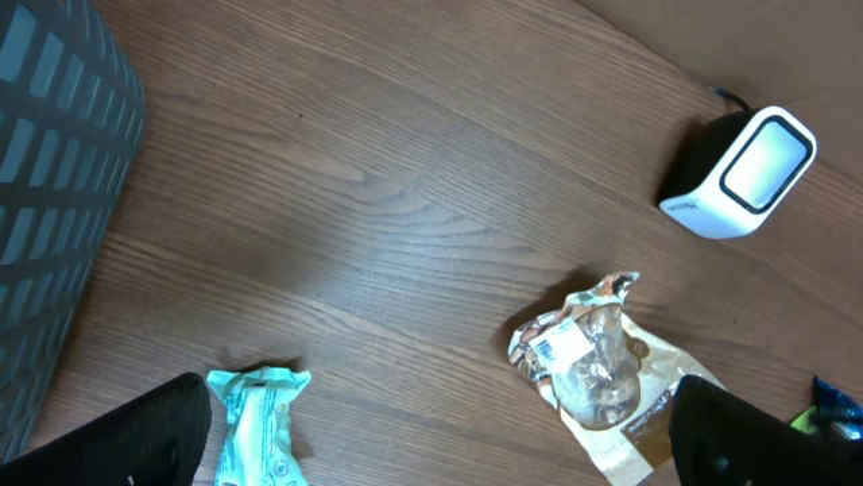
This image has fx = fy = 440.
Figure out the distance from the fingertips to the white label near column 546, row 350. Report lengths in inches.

14.1 inches

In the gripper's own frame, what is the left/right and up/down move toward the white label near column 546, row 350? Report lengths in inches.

4.3 inches right and 8.2 inches down

